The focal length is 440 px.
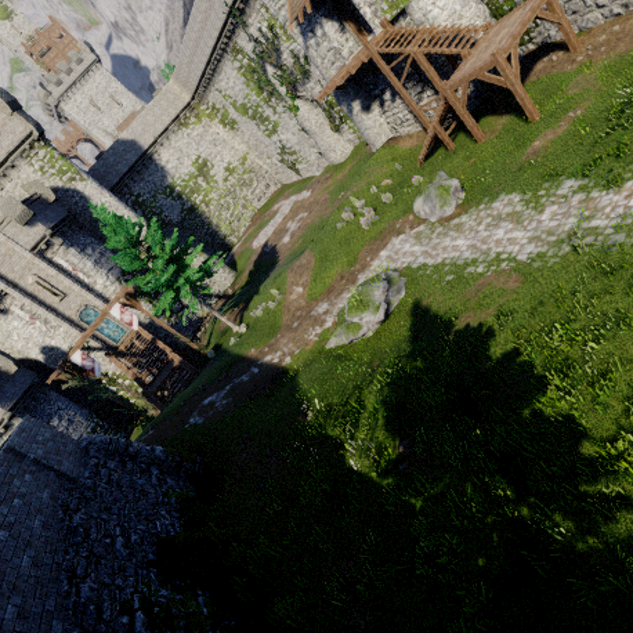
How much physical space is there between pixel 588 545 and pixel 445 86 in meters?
18.8

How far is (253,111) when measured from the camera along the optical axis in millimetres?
45746

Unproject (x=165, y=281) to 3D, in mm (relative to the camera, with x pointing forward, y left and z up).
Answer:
(27945, 9270, 2076)

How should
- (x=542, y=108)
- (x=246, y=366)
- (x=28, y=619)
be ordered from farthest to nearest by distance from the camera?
(x=246, y=366) > (x=542, y=108) > (x=28, y=619)

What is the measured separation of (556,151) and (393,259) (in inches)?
305

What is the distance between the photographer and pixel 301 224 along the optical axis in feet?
125

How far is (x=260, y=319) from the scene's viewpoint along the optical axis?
2820 centimetres

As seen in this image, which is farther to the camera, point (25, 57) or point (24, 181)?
point (25, 57)

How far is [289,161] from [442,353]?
135ft

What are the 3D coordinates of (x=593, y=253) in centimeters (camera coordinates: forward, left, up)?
(1110, -709, 158)

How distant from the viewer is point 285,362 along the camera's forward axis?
21734 millimetres

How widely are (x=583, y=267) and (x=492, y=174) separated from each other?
8533 mm

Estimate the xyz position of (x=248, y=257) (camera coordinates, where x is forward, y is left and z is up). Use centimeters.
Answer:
(4431, 662, 563)

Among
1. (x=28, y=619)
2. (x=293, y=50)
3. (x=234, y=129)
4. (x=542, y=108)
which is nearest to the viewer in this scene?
(x=28, y=619)

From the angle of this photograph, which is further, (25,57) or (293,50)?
(25,57)

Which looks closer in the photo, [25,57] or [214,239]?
[214,239]

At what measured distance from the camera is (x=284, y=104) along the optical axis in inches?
1634

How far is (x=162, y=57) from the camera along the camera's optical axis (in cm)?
8404

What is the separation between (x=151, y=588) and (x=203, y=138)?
50587 millimetres

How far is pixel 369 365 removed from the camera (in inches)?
623

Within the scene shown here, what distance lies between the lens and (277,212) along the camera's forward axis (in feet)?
153

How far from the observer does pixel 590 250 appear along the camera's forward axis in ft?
38.8

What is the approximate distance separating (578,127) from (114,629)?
20.1m
